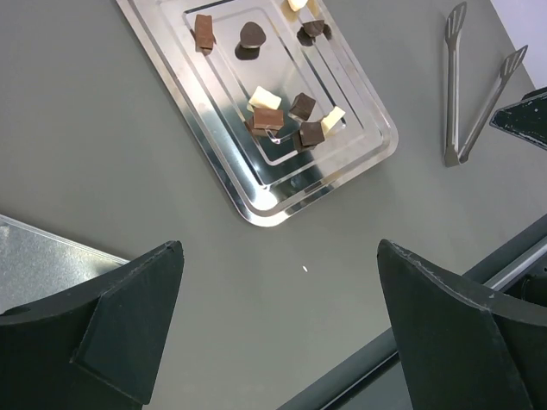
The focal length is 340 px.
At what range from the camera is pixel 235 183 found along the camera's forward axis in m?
0.394

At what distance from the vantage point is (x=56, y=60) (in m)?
0.359

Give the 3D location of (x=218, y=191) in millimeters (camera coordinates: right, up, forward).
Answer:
(-63, 15, 387)

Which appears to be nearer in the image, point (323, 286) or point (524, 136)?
point (524, 136)

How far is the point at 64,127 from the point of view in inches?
13.75

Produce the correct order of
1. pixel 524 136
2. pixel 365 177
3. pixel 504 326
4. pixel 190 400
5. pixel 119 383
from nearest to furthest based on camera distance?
pixel 504 326 → pixel 119 383 → pixel 524 136 → pixel 190 400 → pixel 365 177

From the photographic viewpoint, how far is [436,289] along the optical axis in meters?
0.092

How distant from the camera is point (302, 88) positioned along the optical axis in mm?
448

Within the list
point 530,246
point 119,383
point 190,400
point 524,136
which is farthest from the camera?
point 530,246

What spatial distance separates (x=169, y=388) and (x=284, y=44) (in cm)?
43.3

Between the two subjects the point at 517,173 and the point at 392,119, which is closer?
the point at 392,119

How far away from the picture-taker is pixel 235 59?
16.74 inches

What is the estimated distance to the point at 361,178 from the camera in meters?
0.450

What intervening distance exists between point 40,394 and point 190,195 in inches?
12.46

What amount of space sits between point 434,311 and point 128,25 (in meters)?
0.436

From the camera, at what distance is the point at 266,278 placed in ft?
1.265

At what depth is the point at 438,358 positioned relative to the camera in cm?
9.2

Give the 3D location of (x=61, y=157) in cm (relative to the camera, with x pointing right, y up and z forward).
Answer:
(-21.7, 4.9, 34.4)

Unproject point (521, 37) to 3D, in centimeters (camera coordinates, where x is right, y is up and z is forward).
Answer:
(46.9, 31.7, 62.7)

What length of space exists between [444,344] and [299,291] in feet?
1.030

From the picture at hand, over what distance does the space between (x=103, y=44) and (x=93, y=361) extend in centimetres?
39.8

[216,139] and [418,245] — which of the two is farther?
[418,245]

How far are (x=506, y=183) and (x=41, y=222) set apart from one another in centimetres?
63.6
